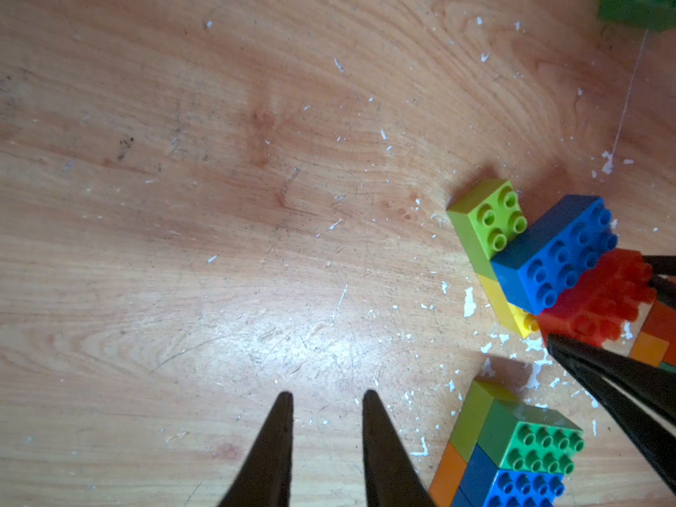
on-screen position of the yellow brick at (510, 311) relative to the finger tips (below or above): Above
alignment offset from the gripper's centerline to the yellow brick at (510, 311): Right 117 mm, down 29 mm
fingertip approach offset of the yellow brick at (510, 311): 82 mm
